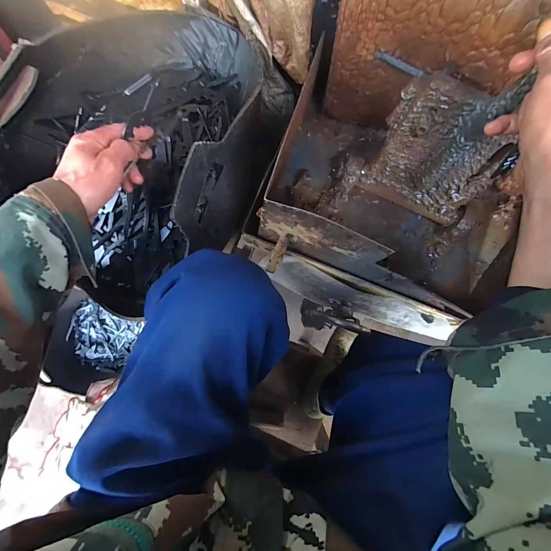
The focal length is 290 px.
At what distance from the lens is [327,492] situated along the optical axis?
0.317 m

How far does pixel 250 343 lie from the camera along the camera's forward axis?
0.879 feet

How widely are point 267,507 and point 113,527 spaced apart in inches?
5.76

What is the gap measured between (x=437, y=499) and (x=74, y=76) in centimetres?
67.6

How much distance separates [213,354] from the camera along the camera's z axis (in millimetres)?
249

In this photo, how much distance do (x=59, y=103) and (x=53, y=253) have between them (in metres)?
0.301

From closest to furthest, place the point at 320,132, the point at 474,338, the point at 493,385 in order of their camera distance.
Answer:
the point at 493,385 → the point at 474,338 → the point at 320,132

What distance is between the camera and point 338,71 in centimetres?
41.8

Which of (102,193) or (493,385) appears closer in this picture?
(493,385)

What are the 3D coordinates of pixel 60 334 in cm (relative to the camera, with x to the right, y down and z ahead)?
(-76.8, 21.2, 103.3)

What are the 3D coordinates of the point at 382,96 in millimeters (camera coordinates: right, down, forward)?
(172, -286, 462)

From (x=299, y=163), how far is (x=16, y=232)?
1.356ft

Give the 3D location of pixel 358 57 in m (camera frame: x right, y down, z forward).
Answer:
(0.112, -0.297, 0.392)

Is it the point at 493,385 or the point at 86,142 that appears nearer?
the point at 493,385

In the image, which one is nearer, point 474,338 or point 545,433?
point 545,433

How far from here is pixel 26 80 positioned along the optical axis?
0.375 m

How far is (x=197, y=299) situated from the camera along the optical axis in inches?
10.03

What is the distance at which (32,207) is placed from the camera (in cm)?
26.2

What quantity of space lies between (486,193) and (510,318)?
0.444 meters

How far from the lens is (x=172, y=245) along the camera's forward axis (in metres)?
0.429

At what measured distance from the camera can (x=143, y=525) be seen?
0.613 ft

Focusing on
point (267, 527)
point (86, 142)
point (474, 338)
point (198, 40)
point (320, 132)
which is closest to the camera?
point (474, 338)

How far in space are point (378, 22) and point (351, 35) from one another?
32mm
